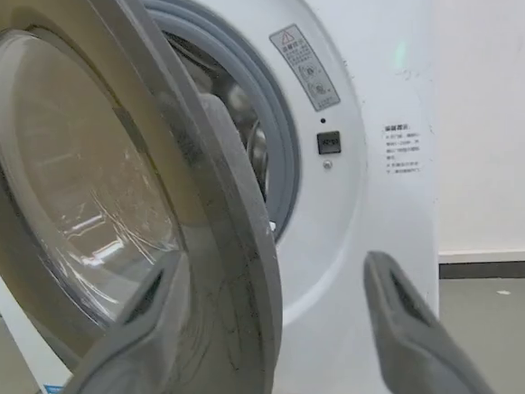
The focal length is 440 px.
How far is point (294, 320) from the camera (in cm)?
51.3
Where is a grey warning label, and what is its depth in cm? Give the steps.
Location: (290, 42)
Opposite edges: (282, 30), (331, 106)
Span in pixels = √((331 − 282)² + (106 − 30)²) = 90 px
True span ≈ 8.1 cm
Distance = focal length × true span / span in pixels = 440 × 8.1 / 90 = 39.6 cm
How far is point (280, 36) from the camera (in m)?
0.396
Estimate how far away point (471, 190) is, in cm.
88.5
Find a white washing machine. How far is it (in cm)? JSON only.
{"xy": [314, 90], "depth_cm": 41.1}
